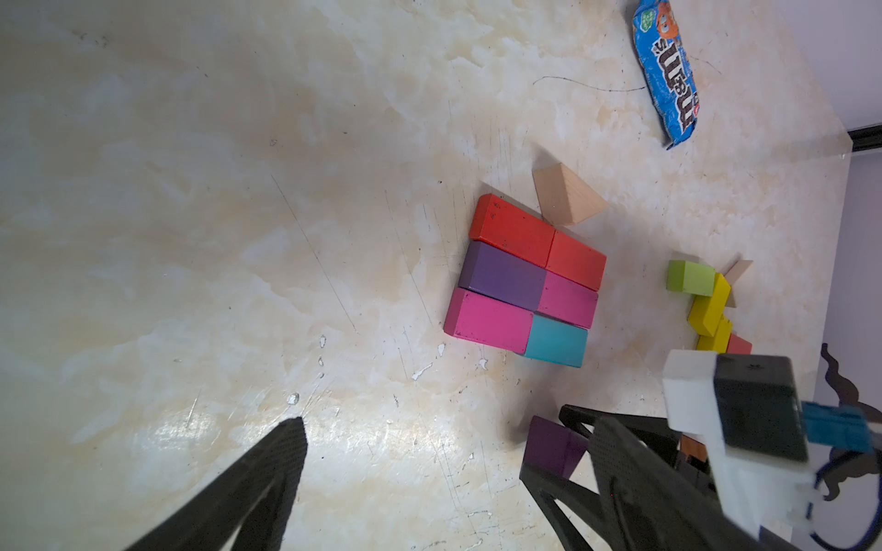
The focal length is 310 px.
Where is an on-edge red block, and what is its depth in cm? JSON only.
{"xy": [506, 228], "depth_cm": 20.5}
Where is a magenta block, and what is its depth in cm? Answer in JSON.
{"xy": [482, 320], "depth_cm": 19.9}
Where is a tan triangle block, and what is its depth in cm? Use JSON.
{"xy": [571, 201], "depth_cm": 21.1}
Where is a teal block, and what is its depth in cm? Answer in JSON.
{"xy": [558, 341], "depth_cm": 23.2}
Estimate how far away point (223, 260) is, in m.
0.149
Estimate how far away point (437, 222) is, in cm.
19.8
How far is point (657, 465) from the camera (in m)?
0.074
